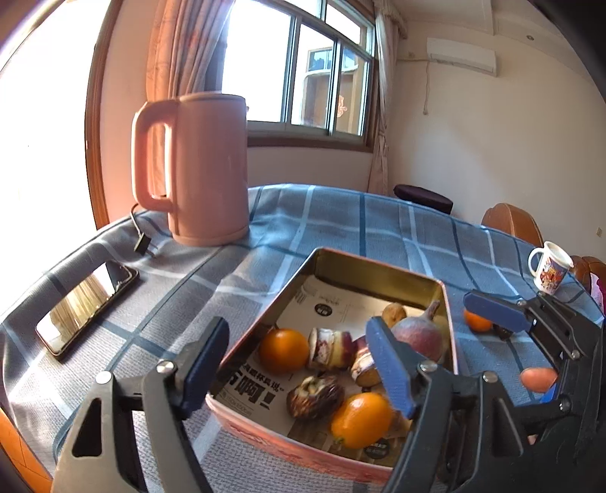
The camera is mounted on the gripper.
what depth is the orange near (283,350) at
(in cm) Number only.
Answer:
14.7
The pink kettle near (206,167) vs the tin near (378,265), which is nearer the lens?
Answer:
tin
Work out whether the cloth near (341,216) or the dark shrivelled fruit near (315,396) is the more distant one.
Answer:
cloth
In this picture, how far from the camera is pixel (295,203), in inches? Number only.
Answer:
16.7
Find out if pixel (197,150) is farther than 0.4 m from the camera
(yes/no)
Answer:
no
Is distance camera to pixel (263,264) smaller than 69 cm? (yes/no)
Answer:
yes
